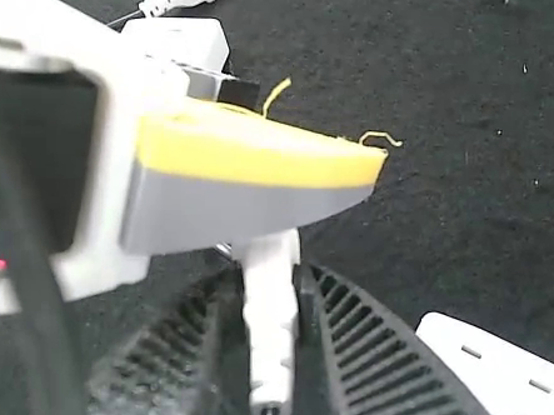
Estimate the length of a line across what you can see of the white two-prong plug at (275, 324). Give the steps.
True size ≈ 1.1 cm
Endpoints: (245, 324), (298, 324)
Size in pixels = 298 − 245 = 53 px
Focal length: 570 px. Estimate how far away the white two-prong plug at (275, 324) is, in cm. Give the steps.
Distance from the camera = focal length × true size / size in pixels = 570 × 1.1 / 53 = 11.8 cm
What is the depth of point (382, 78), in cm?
27.1
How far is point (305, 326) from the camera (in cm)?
11.9
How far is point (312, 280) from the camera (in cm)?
12.5
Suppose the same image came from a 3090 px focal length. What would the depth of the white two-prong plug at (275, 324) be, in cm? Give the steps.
Distance from the camera = focal length × true size / size in pixels = 3090 × 1.1 / 53 = 64.1 cm
